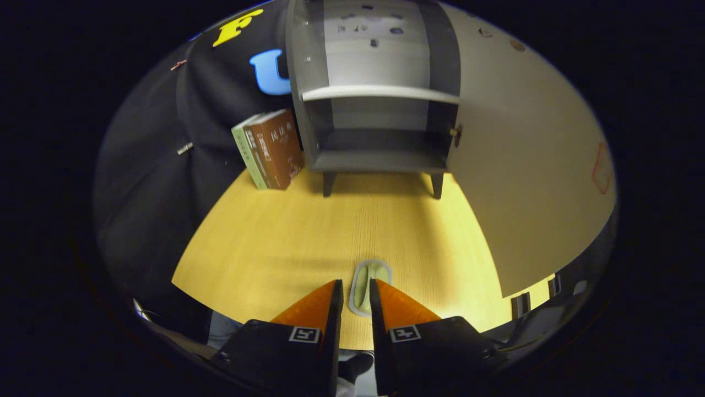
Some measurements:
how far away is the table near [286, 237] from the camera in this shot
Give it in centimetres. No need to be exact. About 41 cm.
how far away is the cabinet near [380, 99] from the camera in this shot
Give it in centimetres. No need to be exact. About 51 cm.
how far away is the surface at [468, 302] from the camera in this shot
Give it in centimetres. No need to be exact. About 27 cm.
